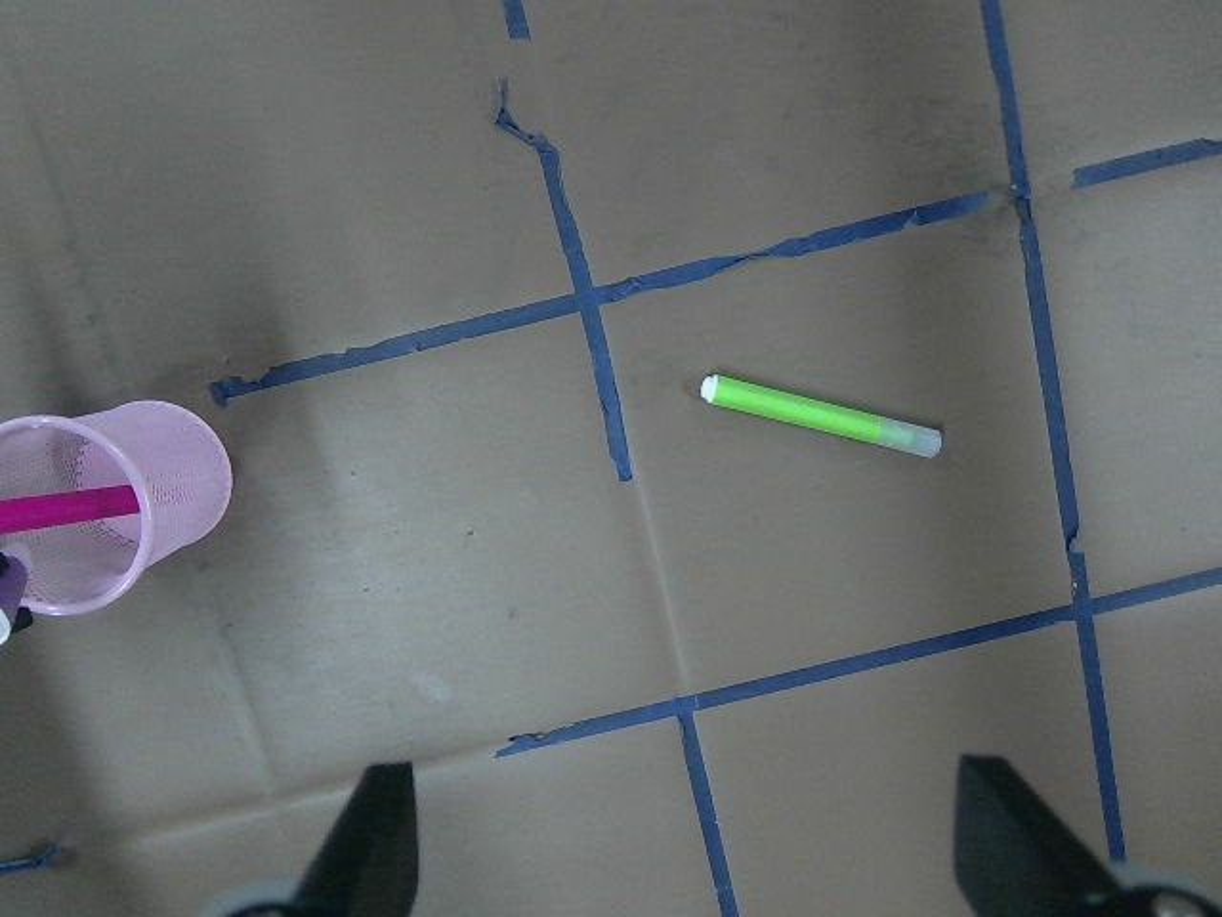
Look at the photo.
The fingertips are 33.4 centimetres off the work surface.
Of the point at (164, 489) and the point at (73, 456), the point at (164, 489) is higher.
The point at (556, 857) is 0.0 centimetres above the work surface.
